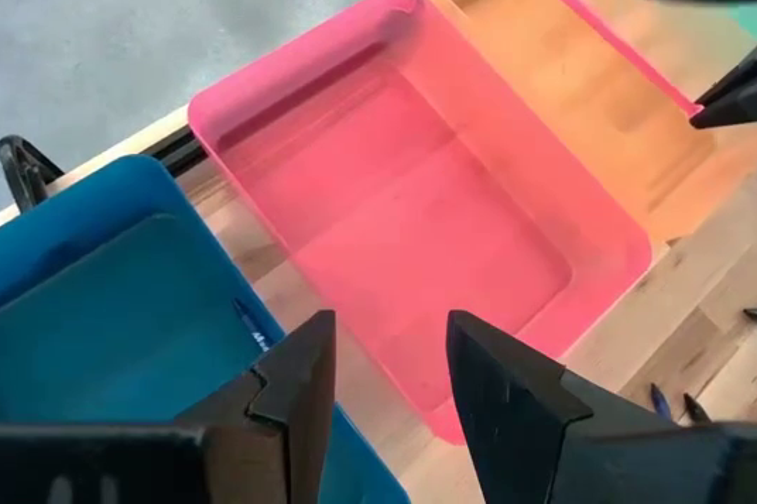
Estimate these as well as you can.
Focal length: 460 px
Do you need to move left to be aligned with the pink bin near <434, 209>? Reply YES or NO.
NO.
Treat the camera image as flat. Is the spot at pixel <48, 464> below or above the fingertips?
Below.
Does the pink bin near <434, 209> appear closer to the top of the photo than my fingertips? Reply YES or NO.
YES.
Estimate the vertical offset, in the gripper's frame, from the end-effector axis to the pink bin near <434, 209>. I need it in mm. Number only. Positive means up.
-31
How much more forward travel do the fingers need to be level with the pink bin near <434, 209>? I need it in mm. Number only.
240
